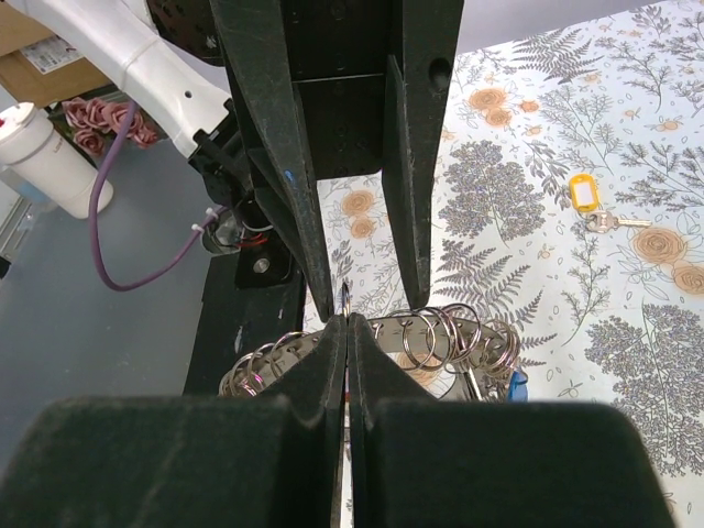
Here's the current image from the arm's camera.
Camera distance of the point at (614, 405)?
About 319 mm
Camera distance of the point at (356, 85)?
About 168 mm
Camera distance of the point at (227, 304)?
About 488 mm
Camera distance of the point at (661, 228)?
About 386 mm
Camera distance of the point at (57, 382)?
About 499 mm
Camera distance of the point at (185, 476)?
About 30 mm
